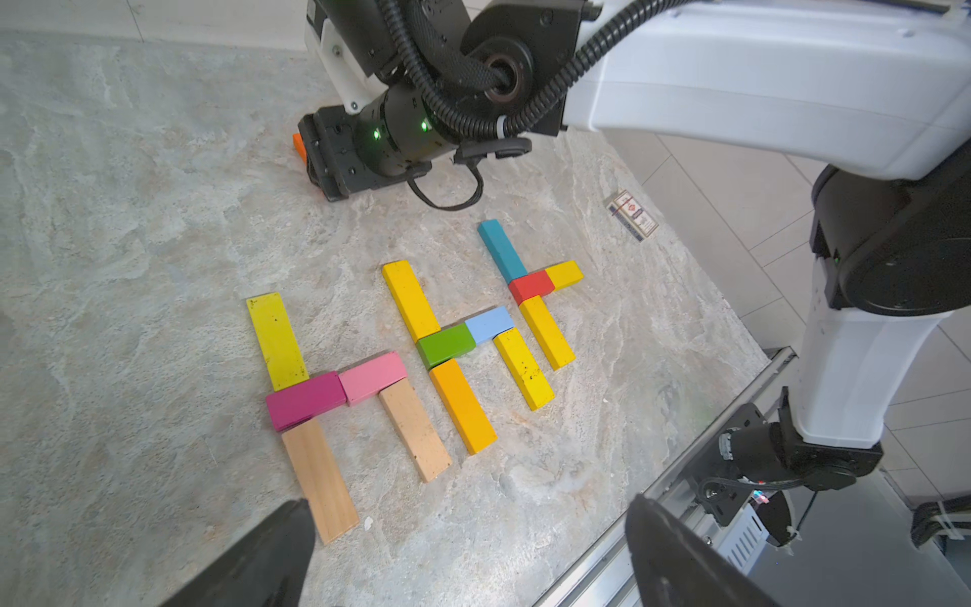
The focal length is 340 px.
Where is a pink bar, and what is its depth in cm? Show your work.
Pixel: (382, 372)
Opposite edges: (344, 390), (402, 363)
Size in the image = sqrt((402 - 344)^2 + (390 - 363)^2) = 64 px
Physical size: about 5.8 cm
Depth = focal length * physical size / size in the image = 340 * 5.8 / 64 = 30.8 cm
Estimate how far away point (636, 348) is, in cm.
48.2
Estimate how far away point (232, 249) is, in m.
0.330
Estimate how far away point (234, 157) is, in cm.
37.3
